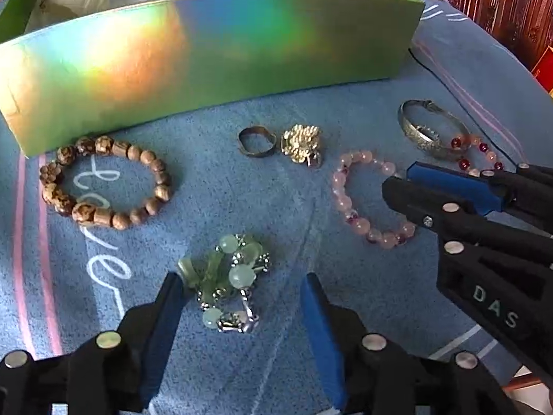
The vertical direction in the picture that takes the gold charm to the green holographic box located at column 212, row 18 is up.
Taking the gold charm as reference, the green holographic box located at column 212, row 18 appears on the left side in the photo.
